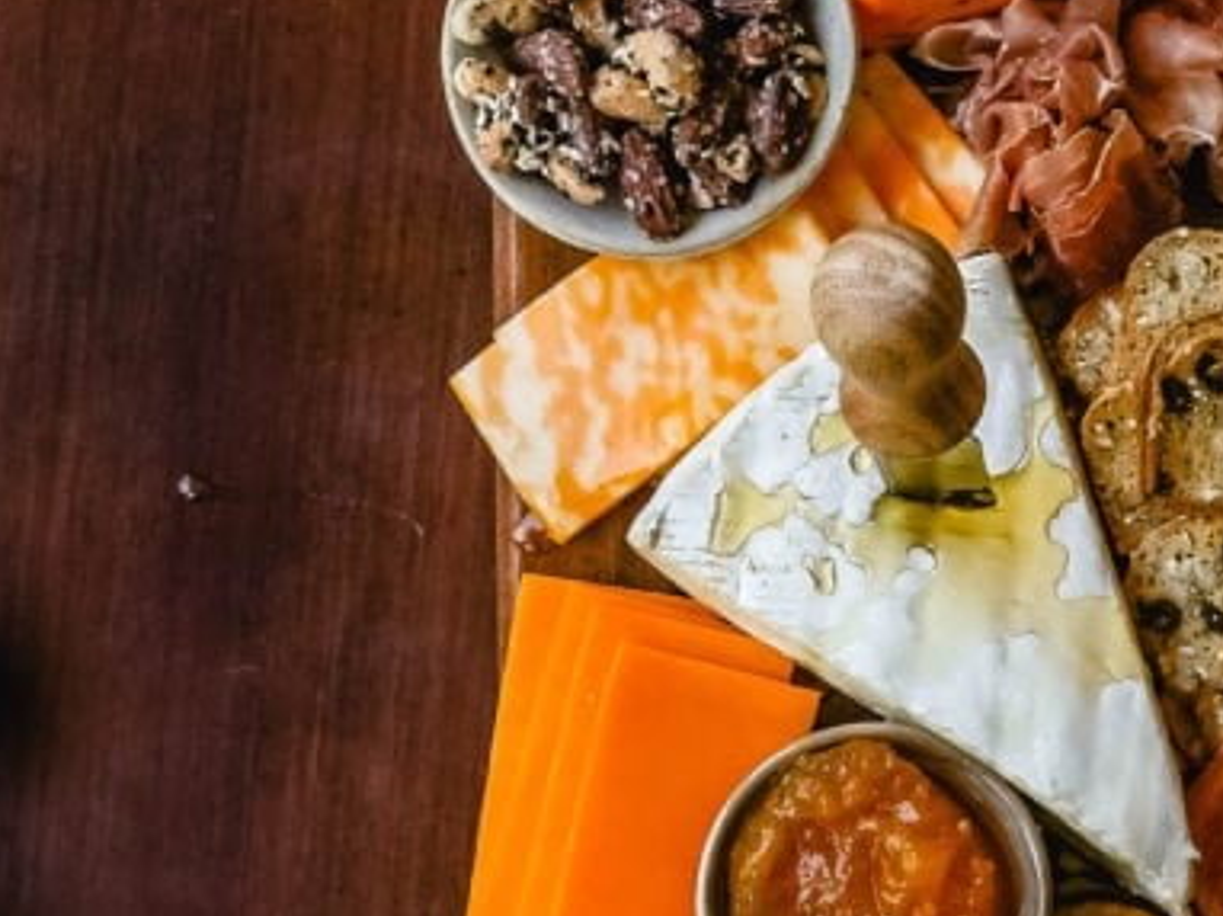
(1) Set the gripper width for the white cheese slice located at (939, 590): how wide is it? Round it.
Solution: 7 centimeters
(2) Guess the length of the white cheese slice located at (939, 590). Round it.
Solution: 12 centimeters
